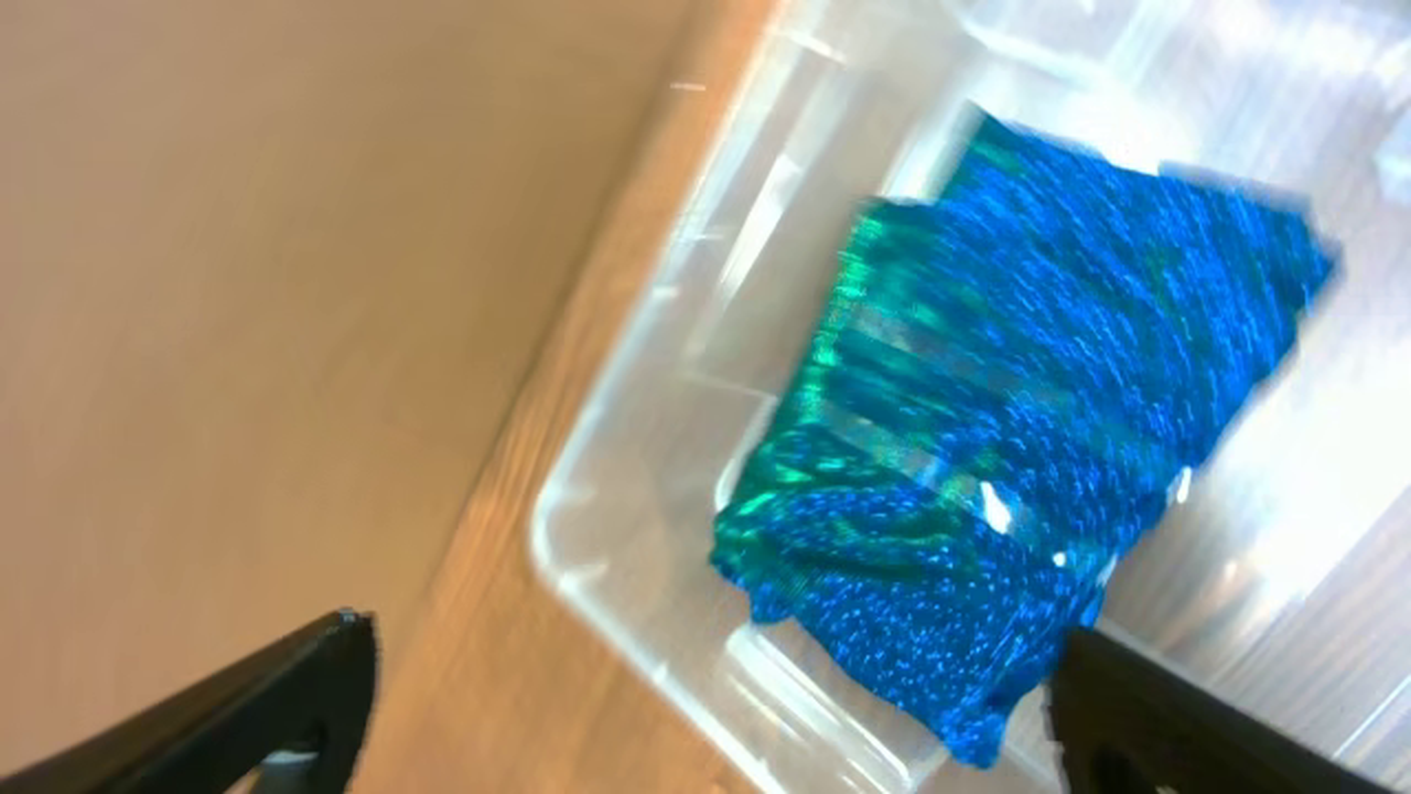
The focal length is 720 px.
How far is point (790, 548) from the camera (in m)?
0.31
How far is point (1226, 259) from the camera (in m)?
0.27
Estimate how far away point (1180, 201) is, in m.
0.28
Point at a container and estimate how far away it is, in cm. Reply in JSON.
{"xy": [1251, 89], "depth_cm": 29.3}
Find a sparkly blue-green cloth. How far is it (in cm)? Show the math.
Pixel: (1061, 320)
Edge pixels: (818, 640), (1150, 175)
Size in pixels = sqrt((1150 - 818)^2 + (640 - 175)^2) = 571 px
Actual size: about 23.2 cm
Depth = focal length * actual size / size in pixels = 720 * 23.2 / 571 = 29.3 cm
